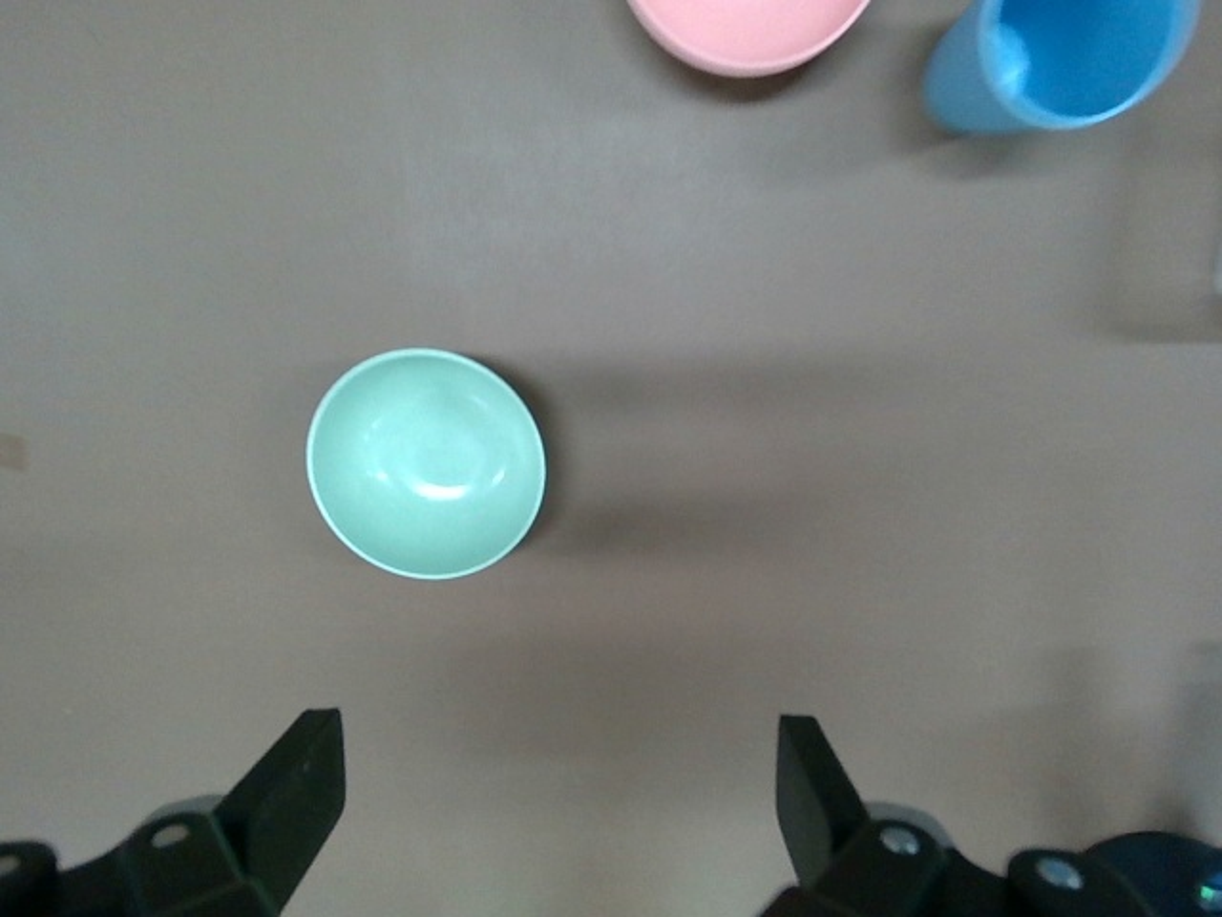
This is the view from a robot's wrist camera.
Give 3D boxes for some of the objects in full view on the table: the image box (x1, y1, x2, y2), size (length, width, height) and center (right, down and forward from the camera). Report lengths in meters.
1. mint green bowl: [307, 350, 546, 579], [0.137, 0.132, 0.040], [-0.110, 0.001, 0.455] m

